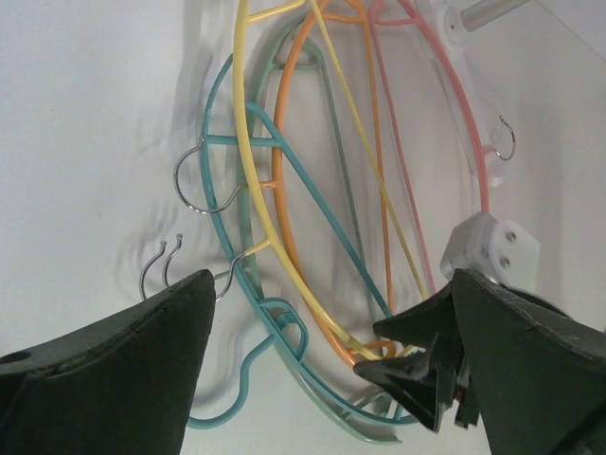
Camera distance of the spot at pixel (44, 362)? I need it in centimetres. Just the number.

7.4

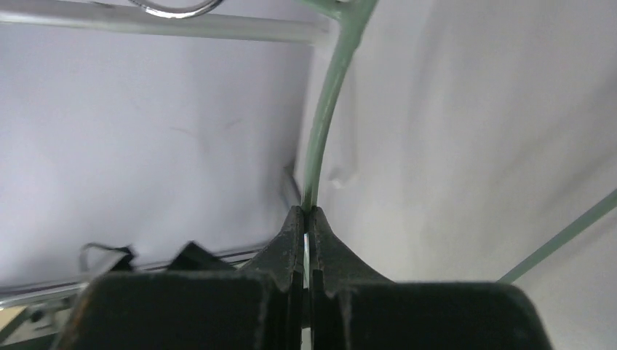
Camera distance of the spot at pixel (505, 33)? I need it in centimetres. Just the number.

19.0

